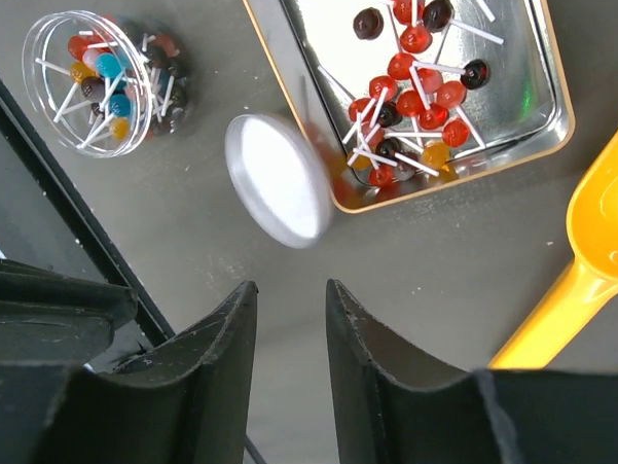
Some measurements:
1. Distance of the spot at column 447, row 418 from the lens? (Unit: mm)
Roughly 41 mm.
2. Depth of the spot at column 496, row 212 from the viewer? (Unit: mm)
Roughly 240 mm.
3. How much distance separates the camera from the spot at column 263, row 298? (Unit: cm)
Roughly 33.2 cm.
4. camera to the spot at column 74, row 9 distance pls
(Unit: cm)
Roughly 28.3 cm.
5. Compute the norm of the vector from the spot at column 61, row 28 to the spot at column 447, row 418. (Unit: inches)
Roughly 14.3 in.
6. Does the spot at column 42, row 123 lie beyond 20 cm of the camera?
Yes.
